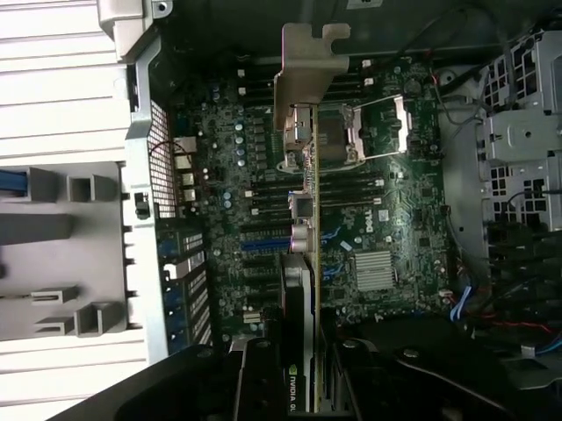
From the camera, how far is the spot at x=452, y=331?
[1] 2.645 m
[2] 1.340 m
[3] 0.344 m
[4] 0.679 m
[3]
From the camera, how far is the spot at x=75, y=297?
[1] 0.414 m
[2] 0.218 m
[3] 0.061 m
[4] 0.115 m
[1]
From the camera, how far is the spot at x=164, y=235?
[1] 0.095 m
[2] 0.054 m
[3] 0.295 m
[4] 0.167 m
[3]
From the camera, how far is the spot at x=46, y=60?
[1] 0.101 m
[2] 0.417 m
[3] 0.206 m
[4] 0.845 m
[2]
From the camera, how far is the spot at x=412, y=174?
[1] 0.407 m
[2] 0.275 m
[1]
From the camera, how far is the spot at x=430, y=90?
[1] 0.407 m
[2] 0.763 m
[1]
